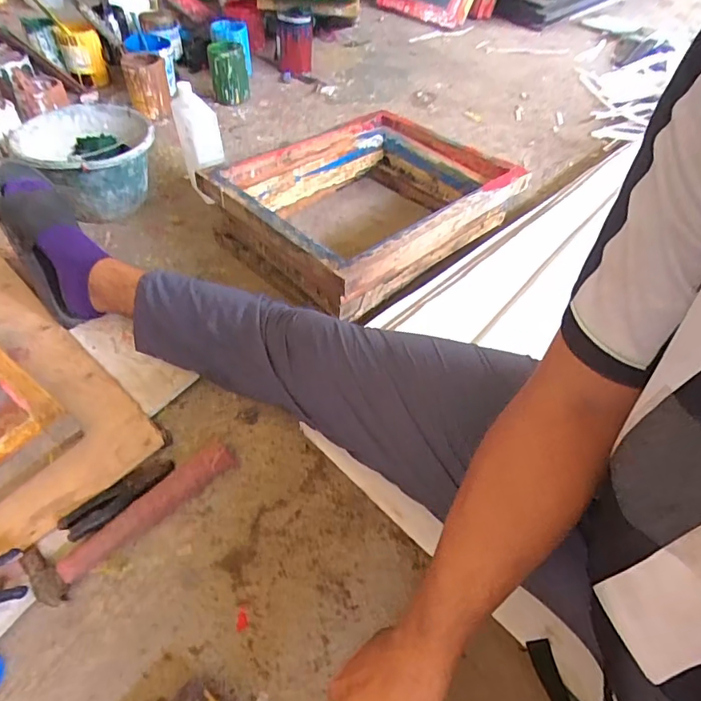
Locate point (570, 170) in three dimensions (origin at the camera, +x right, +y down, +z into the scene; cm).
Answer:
(51.9, -42.3, 115.0)

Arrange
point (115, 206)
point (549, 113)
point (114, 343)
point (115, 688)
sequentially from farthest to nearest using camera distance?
point (549, 113) > point (115, 206) > point (114, 343) > point (115, 688)

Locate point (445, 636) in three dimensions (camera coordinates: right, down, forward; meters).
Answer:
(0.072, 0.217, 0.370)

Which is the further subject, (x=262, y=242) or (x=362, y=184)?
(x=362, y=184)

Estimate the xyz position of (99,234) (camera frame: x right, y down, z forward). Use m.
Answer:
(-0.492, -0.228, 0.958)

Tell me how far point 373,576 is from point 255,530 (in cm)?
16.1

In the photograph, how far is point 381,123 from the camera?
1027mm

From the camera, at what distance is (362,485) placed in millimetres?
628

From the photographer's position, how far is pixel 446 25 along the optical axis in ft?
5.17

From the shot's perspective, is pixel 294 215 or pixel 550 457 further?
pixel 294 215

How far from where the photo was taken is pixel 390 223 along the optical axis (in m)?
1.05

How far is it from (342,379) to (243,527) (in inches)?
9.50

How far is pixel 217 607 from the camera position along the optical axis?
22.49 inches

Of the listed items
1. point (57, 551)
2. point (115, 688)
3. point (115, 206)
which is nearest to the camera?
point (115, 688)

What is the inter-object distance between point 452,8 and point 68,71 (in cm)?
114.5

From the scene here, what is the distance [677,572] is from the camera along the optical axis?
31.2cm

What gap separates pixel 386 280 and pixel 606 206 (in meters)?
0.51

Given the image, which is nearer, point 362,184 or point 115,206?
point 115,206

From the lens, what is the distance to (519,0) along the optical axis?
1595 mm

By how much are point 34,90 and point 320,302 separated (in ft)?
2.62

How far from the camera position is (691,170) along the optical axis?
252 millimetres

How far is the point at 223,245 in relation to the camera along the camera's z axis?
961mm

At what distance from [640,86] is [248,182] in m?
1.15
